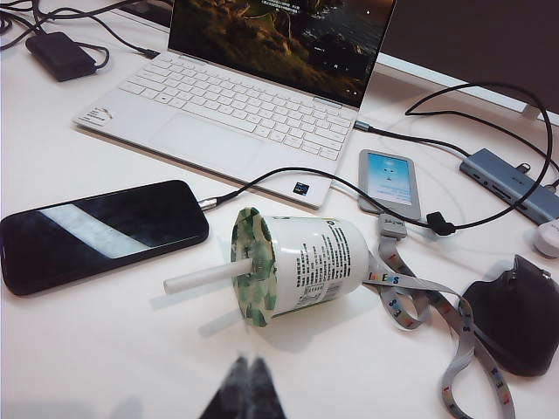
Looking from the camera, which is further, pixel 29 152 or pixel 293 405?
pixel 29 152

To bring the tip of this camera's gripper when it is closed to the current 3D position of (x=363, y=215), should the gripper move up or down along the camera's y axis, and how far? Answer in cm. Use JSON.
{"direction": "up", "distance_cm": 3.0}

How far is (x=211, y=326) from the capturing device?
313 mm

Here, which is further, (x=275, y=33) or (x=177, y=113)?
(x=275, y=33)

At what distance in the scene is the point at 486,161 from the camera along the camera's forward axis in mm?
502

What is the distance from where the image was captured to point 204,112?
49.6 cm

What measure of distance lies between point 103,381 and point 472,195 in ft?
1.40

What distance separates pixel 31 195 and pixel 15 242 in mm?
65

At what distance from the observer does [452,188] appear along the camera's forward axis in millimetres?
479

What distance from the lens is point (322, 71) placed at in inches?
21.67

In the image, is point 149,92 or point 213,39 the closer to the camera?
point 149,92

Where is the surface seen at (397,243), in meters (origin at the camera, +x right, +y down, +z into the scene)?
(0.115, 0.036, 0.404)

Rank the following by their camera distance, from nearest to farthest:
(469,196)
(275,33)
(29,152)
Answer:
(29,152) → (469,196) → (275,33)

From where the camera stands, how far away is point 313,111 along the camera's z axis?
21.05 inches

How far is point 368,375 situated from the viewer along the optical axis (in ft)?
1.00

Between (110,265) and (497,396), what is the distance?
0.33 metres

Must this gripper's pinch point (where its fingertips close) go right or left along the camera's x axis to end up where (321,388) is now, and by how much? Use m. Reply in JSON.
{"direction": "right", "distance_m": 0.036}

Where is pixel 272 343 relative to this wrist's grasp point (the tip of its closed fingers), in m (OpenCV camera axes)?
(-0.001, 0.069, 0.215)

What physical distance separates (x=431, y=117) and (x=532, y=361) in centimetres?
37.6

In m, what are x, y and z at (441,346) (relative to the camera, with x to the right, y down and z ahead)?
(0.131, 0.115, 0.332)

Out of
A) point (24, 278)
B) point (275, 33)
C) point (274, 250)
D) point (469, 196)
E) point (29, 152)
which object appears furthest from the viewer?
point (275, 33)

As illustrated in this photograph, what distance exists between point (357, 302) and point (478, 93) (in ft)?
1.58

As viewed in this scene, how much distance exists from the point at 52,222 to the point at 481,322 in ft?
1.24

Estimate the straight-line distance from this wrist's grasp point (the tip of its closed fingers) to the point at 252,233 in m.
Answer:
0.20

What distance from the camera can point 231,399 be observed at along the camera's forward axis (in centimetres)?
8.1

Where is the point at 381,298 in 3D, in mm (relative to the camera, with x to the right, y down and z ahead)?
(86, 81, 354)

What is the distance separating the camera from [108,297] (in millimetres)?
316
